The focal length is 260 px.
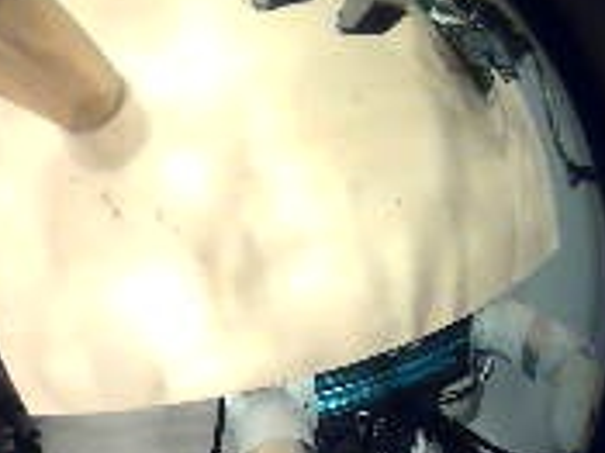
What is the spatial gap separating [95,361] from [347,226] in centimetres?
37.6

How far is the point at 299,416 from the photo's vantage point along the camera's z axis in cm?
31.1

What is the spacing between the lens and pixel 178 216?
27.9 centimetres

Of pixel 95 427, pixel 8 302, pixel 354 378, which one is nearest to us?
pixel 8 302

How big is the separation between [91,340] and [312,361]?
0.987 feet

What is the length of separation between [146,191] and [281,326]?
0.754 feet

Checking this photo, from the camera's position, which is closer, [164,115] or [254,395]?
[164,115]

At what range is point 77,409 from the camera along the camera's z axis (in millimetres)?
219

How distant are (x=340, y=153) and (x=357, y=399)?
363mm

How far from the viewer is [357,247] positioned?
0.343 m

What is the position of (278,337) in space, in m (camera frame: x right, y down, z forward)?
(-0.021, 0.132, 0.313)

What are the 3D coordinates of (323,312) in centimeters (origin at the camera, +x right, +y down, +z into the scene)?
(3.0, 10.1, 32.9)

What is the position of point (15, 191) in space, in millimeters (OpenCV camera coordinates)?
(-360, -80, 206)

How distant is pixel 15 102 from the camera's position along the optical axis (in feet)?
0.423

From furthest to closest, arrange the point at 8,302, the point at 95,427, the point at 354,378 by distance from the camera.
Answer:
the point at 95,427 → the point at 354,378 → the point at 8,302

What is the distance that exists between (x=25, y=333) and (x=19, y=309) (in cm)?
4.2

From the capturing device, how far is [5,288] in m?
0.189

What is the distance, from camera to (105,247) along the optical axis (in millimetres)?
249

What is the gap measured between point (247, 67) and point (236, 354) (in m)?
0.354

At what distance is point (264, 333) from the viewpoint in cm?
30.8

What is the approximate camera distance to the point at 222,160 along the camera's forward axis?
297 mm

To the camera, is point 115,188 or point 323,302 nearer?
point 115,188

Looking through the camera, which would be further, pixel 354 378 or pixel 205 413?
pixel 205 413
